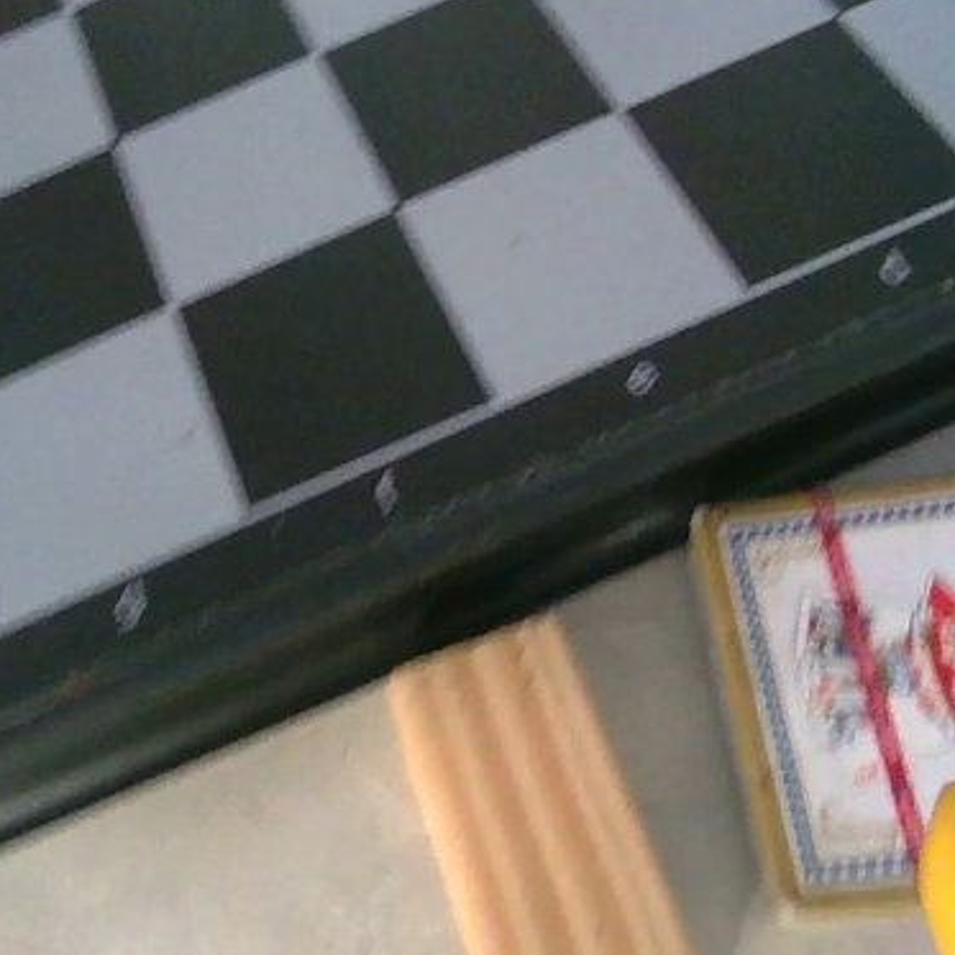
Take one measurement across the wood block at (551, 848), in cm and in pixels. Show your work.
Physical size ≈ 2.9 cm
Opposite edges: (447, 886), (637, 818)
Apparent size = sqrt((637 - 447)^2 + (886 - 818)^2) = 202 px
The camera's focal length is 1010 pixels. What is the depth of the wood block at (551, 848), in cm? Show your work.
Depth = focal length * physical size / apparent size = 1010 * 2.9 / 202 = 14.5 cm
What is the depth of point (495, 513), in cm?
13.9
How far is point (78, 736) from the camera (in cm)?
14.8
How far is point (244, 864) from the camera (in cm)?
16.3
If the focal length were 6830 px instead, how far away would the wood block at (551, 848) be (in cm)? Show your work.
Depth = focal length * physical size / apparent size = 6830 * 2.9 / 202 = 98.1 cm
